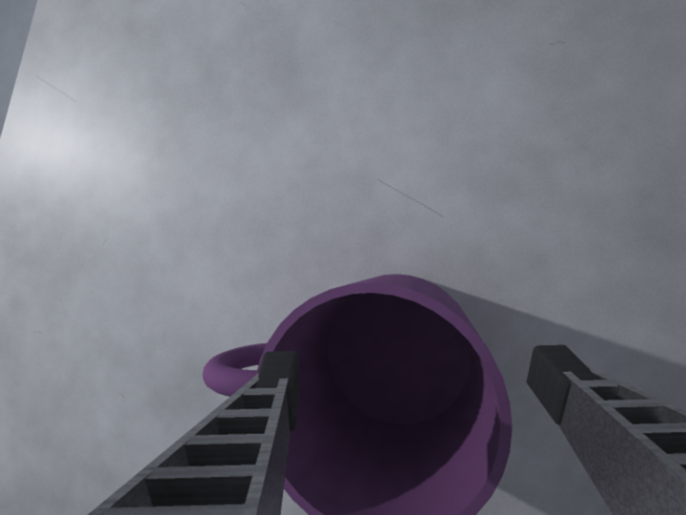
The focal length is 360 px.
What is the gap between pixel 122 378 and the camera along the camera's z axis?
0.224 m

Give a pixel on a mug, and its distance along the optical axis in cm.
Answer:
[386,401], 18.2 cm

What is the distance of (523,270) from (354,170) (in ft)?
0.317

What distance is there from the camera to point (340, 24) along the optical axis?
194 millimetres

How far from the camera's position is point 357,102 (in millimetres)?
191

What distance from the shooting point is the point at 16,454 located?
9.60 inches

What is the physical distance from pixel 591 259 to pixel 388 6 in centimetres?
16.0

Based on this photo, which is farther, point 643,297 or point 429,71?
point 429,71

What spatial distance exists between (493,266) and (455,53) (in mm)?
106

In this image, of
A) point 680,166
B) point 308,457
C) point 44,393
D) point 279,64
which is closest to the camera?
point 308,457

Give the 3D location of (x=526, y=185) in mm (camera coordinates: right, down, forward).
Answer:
(87, -34, 171)

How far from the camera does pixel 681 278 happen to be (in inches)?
6.16

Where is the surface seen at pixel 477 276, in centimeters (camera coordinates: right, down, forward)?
(6.5, 0.9, 17.6)

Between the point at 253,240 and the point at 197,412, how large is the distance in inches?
4.16

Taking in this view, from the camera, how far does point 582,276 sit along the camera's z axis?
165mm

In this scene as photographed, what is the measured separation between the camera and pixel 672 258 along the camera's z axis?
157mm

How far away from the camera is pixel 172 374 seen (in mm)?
216

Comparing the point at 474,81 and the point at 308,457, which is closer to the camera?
the point at 308,457
